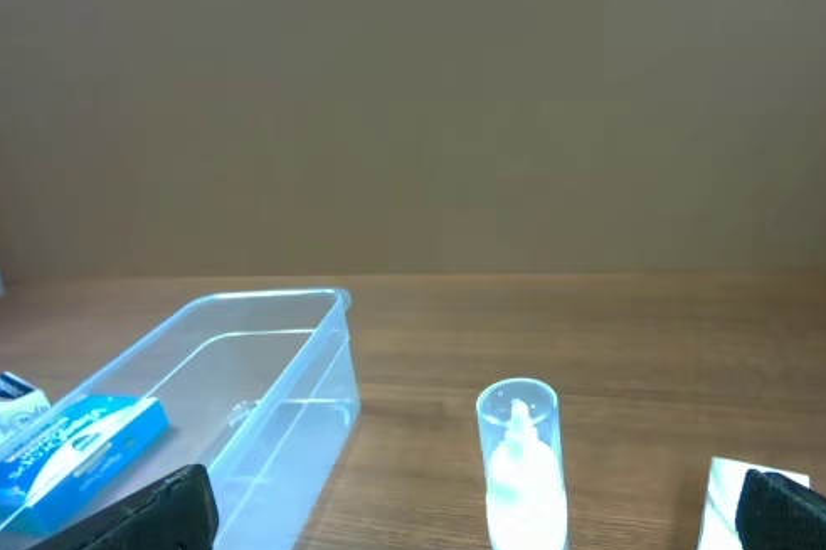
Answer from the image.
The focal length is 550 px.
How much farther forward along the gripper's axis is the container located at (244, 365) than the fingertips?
29.4 centimeters
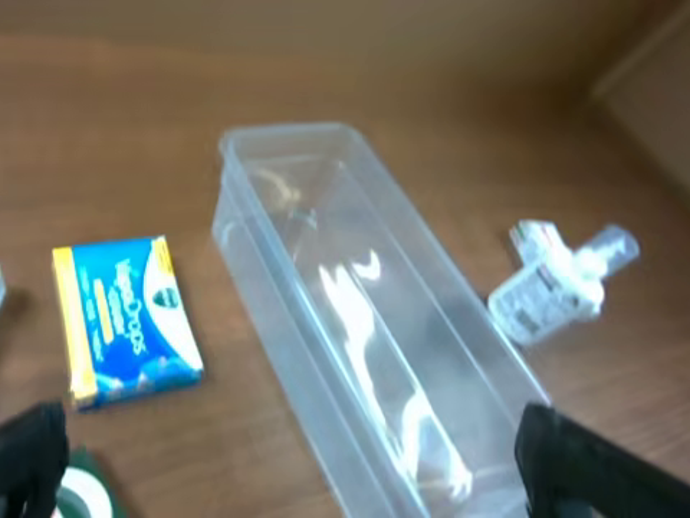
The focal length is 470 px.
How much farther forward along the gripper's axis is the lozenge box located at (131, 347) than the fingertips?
17.8 centimeters
